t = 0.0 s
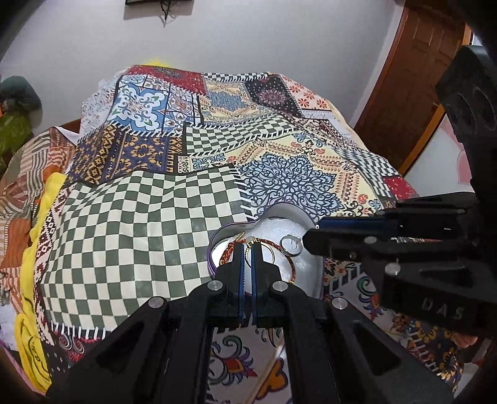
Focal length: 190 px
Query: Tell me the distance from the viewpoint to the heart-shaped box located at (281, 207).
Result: The depth is 0.177 meters.
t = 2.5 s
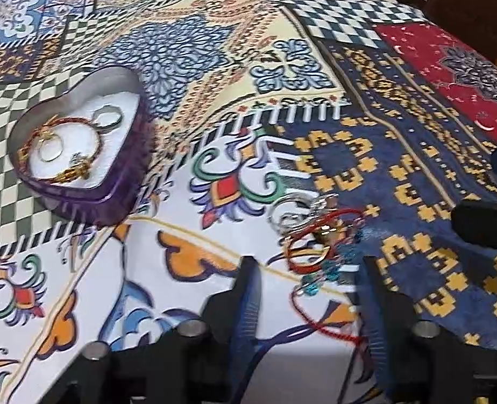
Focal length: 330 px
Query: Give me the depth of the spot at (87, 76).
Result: I'd estimate 0.194 meters.
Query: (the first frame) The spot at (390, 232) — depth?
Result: Its depth is about 0.093 meters.
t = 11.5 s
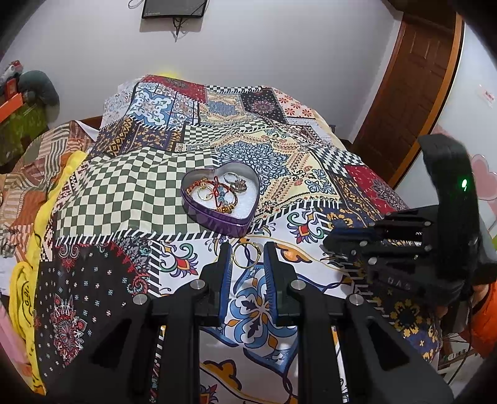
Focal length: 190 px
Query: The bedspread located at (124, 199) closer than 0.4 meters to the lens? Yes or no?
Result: Yes
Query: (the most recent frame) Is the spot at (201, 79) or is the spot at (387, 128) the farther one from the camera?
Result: I'd go with the spot at (387, 128).
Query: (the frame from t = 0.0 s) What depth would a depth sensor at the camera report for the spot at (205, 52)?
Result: The spot at (205, 52) sits about 0.921 meters away.
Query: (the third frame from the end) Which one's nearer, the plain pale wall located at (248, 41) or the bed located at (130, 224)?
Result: It looks like the bed is nearer.
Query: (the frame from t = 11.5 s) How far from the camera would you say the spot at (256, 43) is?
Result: I'd estimate 1.035 meters.
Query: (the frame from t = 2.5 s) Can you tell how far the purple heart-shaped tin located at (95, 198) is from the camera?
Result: Around 0.156 meters.
